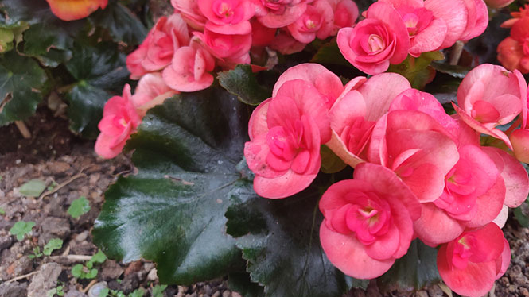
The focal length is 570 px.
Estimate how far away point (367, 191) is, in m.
0.283
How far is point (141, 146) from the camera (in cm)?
40.4
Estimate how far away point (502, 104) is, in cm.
31.7
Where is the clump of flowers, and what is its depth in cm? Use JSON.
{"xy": [411, 163], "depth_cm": 28.8}
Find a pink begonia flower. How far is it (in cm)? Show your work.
Pixel: (287, 139)
Edge pixels: (271, 198), (305, 80)
Span in the image = √((305 − 271)² + (198 − 80)²) = 123 px
Physical span ≈ 6.4 cm
Distance = focal length × physical span ÷ span in the image = 570 × 6.4 ÷ 123 = 29.7 cm
